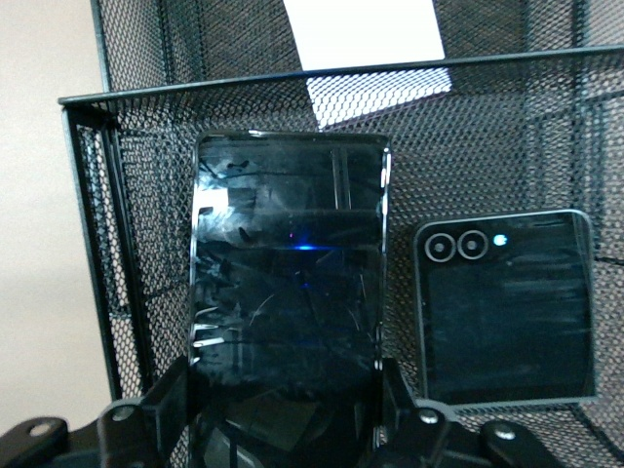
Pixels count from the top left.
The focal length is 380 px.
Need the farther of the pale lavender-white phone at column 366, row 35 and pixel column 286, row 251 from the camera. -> Between the pale lavender-white phone at column 366, row 35 and pixel column 286, row 251, the object deeper in the scene is the pale lavender-white phone at column 366, row 35.
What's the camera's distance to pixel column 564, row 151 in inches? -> The range from the camera to pixel column 564, row 151 is 9.2 inches.
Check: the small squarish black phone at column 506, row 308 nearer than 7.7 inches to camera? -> yes
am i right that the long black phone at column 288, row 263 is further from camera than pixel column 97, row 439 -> yes
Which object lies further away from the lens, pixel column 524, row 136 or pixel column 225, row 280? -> In this photo, of pixel column 524, row 136 and pixel column 225, row 280, the more distant one is pixel column 524, row 136.
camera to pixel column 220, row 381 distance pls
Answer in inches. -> From the lens, pixel column 220, row 381 is about 5.3 inches away.
